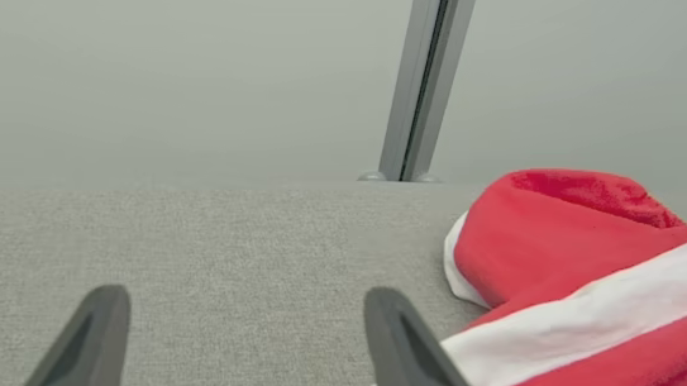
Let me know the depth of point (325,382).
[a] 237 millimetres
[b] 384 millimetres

a

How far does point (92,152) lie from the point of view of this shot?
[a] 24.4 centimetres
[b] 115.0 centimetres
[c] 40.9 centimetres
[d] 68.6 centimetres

d

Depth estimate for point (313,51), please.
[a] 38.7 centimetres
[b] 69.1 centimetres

b

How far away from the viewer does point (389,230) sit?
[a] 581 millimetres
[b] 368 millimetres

b

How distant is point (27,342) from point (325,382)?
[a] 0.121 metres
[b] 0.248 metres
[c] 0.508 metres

a

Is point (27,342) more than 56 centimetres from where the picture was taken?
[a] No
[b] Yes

a

